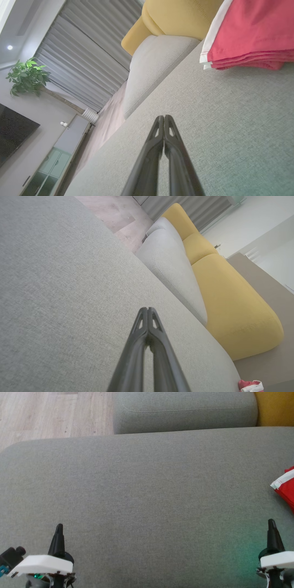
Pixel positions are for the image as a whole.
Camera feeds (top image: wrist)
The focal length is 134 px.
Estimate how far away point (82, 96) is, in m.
3.883
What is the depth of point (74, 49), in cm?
328.9
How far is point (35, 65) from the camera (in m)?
2.906
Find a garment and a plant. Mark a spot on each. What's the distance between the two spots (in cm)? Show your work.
Garment: at (271, 35), depth ~ 13.8 cm
Plant: at (26, 76), depth ~ 271.3 cm
Gap in the image plane ~ 306.9 cm
Depth gap = 271.3 - 13.8 = 257.5 cm
Straight-line distance = sqrt(gap in the image plane**2 + depth gap**2) = sqrt(306.9**2 + 257.5**2) = 400.6 cm
